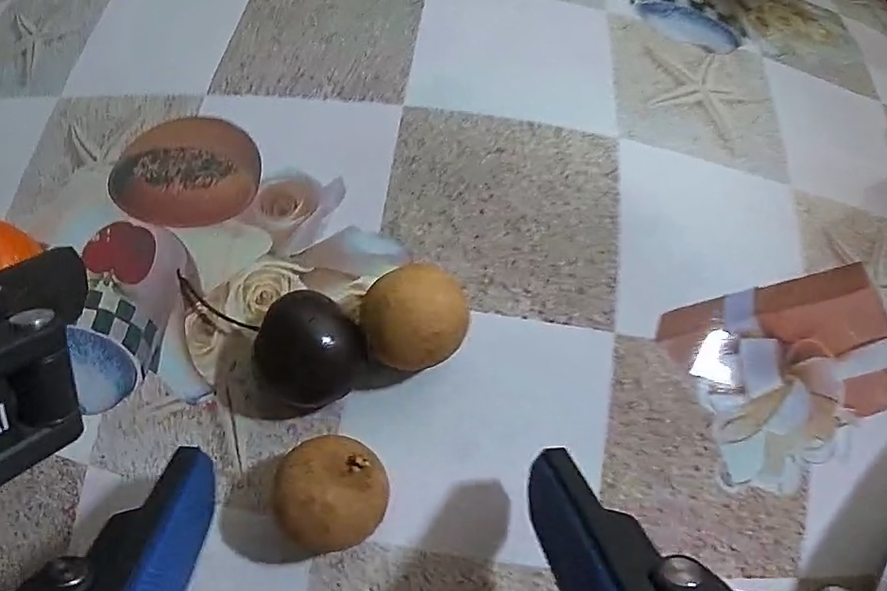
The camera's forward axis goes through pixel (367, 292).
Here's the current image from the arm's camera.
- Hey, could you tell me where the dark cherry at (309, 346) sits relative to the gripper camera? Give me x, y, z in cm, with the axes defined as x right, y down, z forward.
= (-1.3, 0.9, 13.0)
